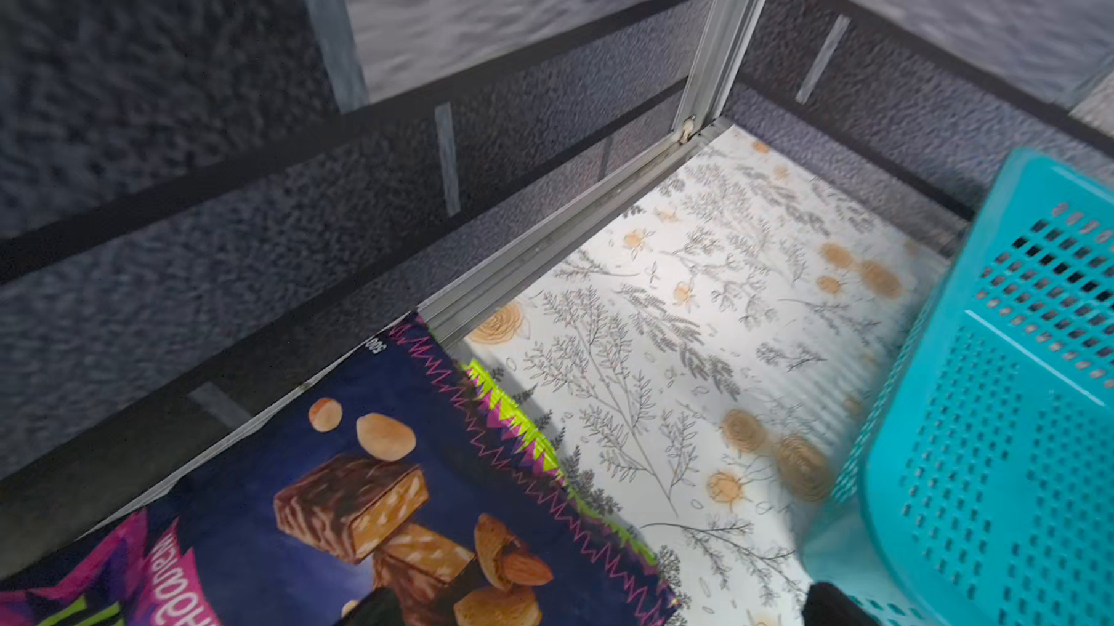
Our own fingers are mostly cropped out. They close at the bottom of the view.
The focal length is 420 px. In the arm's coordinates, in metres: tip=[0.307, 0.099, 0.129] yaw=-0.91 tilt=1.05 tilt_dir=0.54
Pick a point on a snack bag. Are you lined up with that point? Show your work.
Snack bag: at (320, 511)
Going straight down, the gripper lands at: (557, 622)
Offset right in the picture ~ -0.090 m
Offset up in the picture ~ 0.032 m
Picture right, in the arm's axes = (cos(yaw), sin(yaw)) = (cos(-0.91), sin(-0.91)) = (0.614, -0.790)
Picture up, in the arm's axes = (-sin(yaw), cos(yaw)) = (0.790, 0.614)
Move = offset right * picture right + offset up * picture up = -0.090 * (0.614, -0.790) + 0.032 * (0.790, 0.614) = (-0.030, 0.091) m
Goal = tip + move = (0.307, 0.099) + (-0.030, 0.091) = (0.277, 0.190) m
Distance to move = sqrt((-0.030)**2 + 0.091**2) = 0.096 m
Lined up (within 0.02 m)? 0.096 >= 0.02, so no
